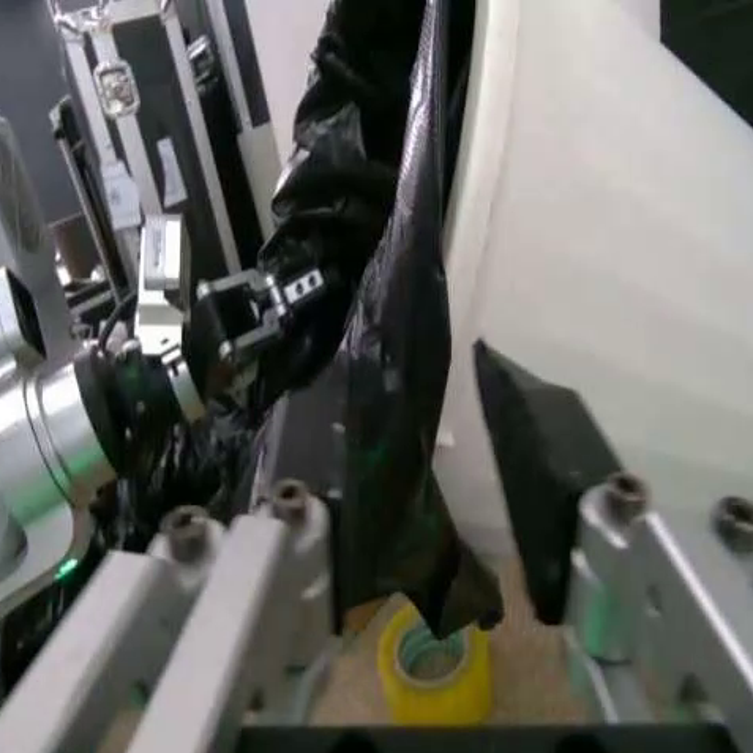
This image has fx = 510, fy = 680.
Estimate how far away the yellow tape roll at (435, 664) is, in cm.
55.6
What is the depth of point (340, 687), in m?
0.61
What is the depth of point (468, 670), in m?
0.53
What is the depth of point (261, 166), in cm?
121.1
